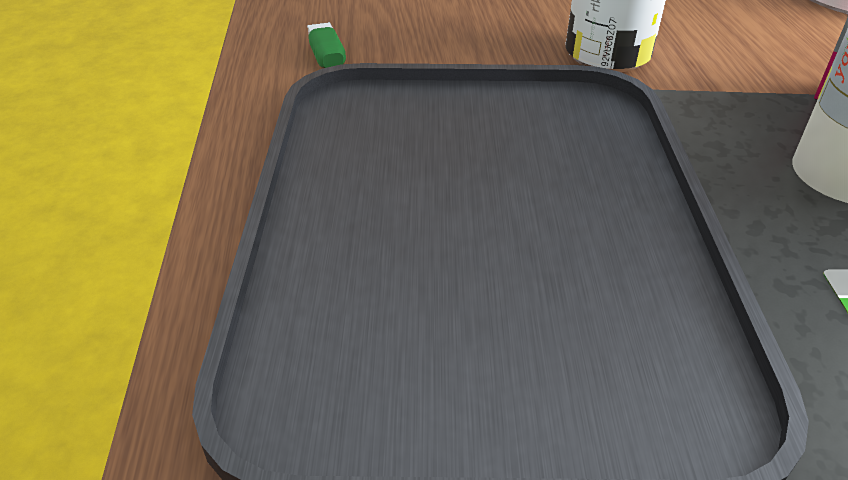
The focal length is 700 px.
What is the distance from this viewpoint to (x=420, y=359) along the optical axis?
0.956 feet

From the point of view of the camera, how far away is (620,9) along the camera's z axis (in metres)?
0.453

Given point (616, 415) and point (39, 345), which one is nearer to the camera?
point (616, 415)

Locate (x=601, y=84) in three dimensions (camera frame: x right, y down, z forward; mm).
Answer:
(117, -103, 465)

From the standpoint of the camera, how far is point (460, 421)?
0.269 metres

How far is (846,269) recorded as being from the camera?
0.338 metres

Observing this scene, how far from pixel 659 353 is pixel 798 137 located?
21.2cm

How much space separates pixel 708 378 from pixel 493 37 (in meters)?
0.327

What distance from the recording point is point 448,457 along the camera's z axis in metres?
0.257

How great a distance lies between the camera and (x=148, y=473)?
0.258 m

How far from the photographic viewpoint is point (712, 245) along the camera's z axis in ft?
1.108

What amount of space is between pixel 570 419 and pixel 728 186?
7.45 inches

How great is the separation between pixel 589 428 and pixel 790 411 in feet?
0.245

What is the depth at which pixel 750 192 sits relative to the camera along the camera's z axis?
0.383 meters

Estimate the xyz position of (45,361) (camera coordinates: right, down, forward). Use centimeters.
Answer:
(-56.5, 18.1, 105.1)

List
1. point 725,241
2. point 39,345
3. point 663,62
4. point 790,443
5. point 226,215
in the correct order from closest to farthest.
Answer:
point 790,443
point 725,241
point 226,215
point 663,62
point 39,345

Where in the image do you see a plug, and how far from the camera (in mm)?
(326, 45), 484 mm

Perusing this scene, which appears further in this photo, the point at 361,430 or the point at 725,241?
the point at 725,241
